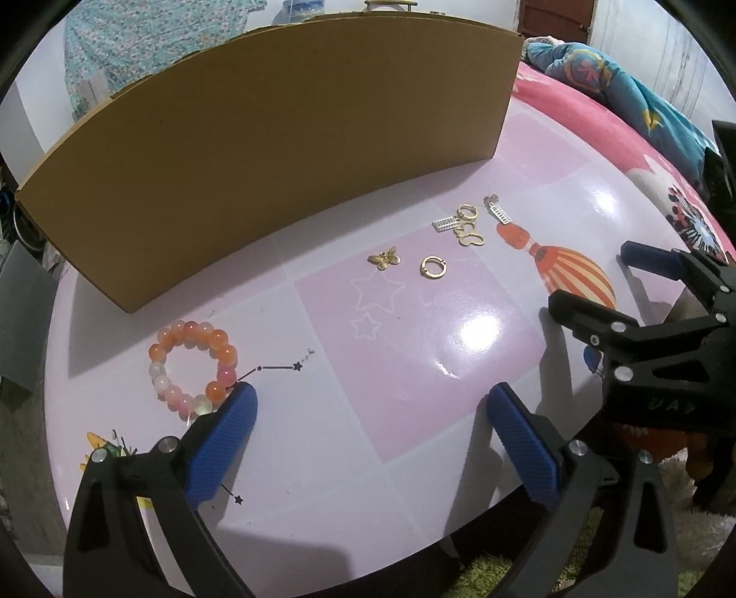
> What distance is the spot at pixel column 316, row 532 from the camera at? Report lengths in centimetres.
8.4 cm
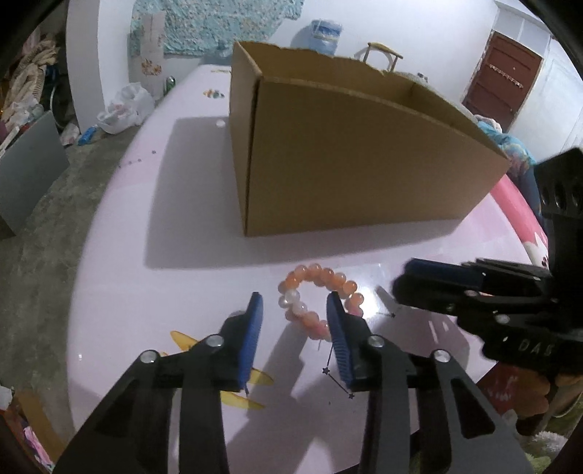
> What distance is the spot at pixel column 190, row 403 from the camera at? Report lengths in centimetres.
4.7 cm
